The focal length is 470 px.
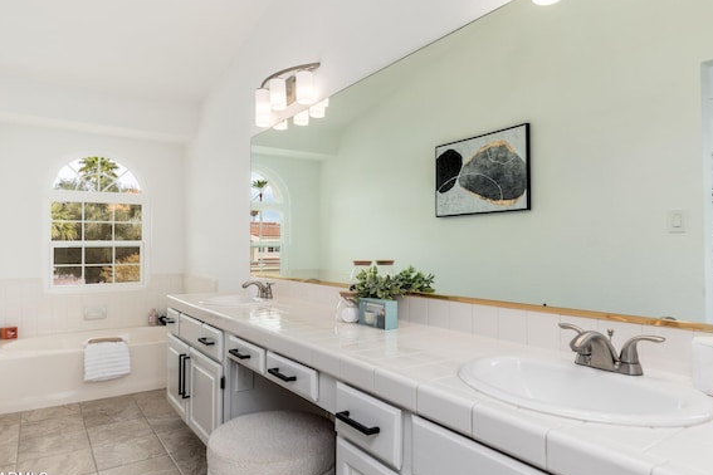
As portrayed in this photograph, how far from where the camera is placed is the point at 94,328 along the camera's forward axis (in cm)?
454

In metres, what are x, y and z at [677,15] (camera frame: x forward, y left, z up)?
(1.16, -0.80, 0.55)

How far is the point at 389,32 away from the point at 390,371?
1574mm

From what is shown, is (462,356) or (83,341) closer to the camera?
(462,356)

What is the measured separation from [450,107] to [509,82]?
0.28 metres

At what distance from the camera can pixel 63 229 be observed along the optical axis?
14.7ft

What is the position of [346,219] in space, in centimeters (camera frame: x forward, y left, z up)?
(245, 5, 9)

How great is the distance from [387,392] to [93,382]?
339cm

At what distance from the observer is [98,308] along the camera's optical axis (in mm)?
4553

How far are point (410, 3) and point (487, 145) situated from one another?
2.53 feet

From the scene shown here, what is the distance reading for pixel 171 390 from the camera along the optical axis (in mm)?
3021

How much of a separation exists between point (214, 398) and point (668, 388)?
74.6 inches

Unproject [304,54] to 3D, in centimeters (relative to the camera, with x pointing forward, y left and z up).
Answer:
(280, 31, 109)

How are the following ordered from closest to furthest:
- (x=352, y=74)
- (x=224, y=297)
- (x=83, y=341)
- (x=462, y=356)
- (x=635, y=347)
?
(x=635, y=347) < (x=462, y=356) < (x=352, y=74) < (x=224, y=297) < (x=83, y=341)

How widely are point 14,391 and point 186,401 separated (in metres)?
1.68

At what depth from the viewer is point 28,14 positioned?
3.08 m

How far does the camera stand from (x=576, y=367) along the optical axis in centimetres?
121

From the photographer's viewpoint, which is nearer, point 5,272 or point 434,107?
point 434,107

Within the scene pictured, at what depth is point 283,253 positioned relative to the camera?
10.0 ft

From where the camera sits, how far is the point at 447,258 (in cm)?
184

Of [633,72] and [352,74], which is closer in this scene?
[633,72]

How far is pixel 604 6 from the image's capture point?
4.32ft

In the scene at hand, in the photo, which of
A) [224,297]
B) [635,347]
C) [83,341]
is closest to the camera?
[635,347]
